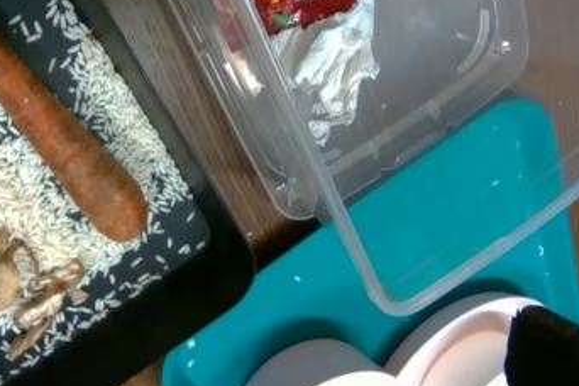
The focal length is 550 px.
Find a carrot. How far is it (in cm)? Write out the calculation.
Location: (93, 175)
Edge pixels: (28, 137), (64, 107)
Span in pixels = √((64 − 28)² + (137 − 107)²) = 47 px
True span ≈ 2.0 cm
Distance = focal length × true span / span in pixels = 550 × 2.0 / 47 = 23.4 cm
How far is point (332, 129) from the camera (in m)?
0.31
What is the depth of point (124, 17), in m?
0.25
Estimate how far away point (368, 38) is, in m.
0.26
